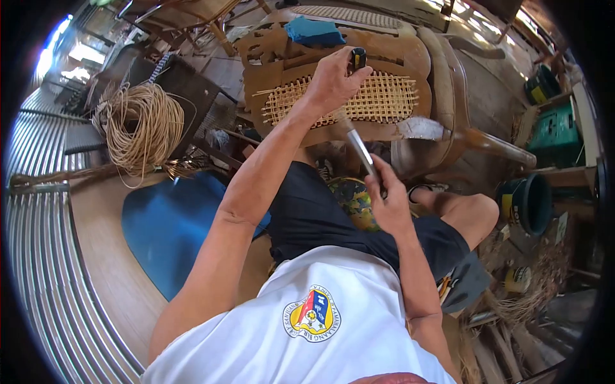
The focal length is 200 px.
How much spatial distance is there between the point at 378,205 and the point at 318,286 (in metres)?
0.17

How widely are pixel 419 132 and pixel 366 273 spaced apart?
1.156ft

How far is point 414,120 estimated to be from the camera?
0.39 metres

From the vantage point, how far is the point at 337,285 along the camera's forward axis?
27.0 cm

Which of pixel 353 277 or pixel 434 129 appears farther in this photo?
pixel 434 129

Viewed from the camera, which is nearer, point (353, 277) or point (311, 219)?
point (353, 277)

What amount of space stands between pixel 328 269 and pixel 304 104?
10.27 inches

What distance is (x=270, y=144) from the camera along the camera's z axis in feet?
0.94

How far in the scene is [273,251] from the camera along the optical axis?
534 mm

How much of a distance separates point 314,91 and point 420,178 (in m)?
0.68

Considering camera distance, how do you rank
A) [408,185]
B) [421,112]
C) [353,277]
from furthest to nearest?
[408,185] > [421,112] > [353,277]

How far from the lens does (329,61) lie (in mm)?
246

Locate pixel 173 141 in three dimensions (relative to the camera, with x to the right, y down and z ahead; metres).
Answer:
(-0.427, -0.190, 0.496)

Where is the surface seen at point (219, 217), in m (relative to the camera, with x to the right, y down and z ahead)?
(-0.140, 0.025, 0.288)

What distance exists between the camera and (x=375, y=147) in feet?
2.85

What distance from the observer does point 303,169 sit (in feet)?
1.69

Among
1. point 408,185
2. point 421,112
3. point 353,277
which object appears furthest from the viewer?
point 408,185

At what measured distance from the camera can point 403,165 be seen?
2.121 ft

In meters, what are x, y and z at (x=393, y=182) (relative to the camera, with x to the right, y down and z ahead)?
(0.144, -0.032, 0.309)

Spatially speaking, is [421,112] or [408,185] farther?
[408,185]

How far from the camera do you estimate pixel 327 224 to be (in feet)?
1.58

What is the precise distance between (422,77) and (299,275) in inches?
20.72

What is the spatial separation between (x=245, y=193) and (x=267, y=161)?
60mm
